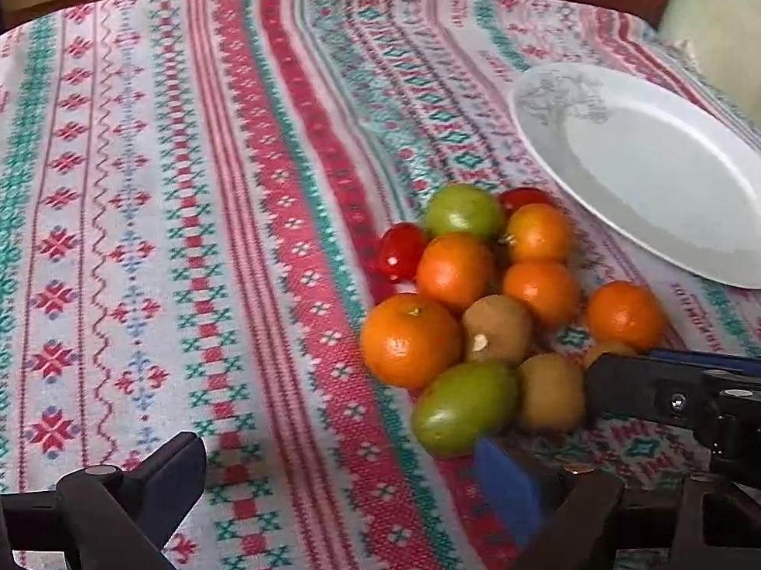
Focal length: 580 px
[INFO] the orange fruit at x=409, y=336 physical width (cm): 3
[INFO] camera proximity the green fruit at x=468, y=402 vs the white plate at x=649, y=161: green fruit
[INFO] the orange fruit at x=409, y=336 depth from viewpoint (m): 0.18
